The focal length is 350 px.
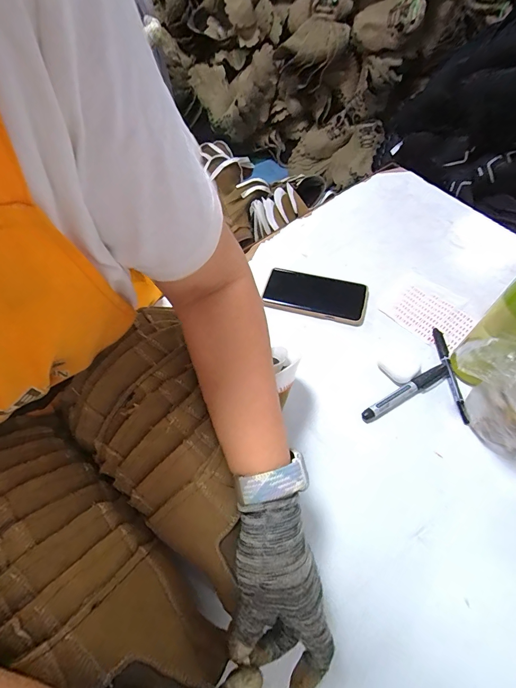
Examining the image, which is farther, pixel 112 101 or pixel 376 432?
pixel 376 432

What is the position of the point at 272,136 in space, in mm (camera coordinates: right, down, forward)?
(87, -1245, 2092)

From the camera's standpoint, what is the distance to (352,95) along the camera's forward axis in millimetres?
1796

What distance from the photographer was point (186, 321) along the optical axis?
31.2cm

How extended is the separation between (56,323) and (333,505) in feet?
1.199

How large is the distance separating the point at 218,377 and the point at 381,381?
0.280m

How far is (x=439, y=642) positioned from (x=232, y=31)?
8.367ft

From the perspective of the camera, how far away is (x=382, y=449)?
1.473ft

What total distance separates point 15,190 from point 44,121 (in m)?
0.034

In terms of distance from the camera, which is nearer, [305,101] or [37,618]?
[37,618]

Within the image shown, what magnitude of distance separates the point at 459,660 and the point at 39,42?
0.561 m

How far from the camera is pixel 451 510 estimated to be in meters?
0.407

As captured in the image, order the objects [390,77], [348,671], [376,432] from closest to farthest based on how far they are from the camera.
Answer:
[348,671] → [376,432] → [390,77]

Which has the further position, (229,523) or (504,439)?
(504,439)

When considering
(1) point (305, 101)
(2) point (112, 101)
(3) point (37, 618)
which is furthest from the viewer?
(1) point (305, 101)

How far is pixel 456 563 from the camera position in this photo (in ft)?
1.256

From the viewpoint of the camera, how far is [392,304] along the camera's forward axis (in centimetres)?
56.2

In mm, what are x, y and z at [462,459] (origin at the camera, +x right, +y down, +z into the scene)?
(255, 144, 435)

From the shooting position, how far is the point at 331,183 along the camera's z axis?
2.001 meters

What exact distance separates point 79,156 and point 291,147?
2.222 m

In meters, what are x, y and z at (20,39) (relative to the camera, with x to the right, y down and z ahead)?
(-0.087, -0.111, 0.127)

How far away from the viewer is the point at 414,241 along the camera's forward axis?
0.633 metres

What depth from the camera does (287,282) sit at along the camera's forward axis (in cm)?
59.2
